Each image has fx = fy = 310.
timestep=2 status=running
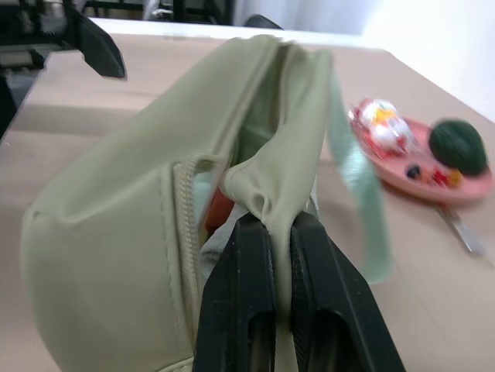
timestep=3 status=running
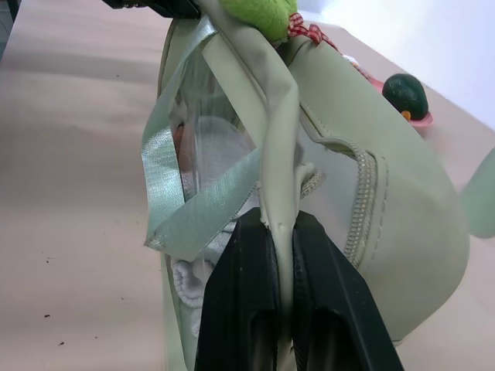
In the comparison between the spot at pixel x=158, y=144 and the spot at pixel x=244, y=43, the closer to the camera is the spot at pixel x=244, y=43.
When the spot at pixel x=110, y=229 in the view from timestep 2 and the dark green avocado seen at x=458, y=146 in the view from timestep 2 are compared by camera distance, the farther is the dark green avocado seen at x=458, y=146 in the view from timestep 2.
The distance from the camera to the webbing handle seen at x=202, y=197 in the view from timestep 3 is 12.1 cm.
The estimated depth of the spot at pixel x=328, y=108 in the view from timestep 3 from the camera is 12.1 cm.
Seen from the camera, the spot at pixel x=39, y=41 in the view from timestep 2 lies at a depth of 21.1 cm.
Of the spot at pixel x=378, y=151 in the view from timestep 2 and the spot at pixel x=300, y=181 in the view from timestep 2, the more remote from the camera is the spot at pixel x=378, y=151 in the view from timestep 2.
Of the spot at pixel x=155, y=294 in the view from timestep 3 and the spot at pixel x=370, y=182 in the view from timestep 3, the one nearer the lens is the spot at pixel x=370, y=182 in the view from timestep 3.
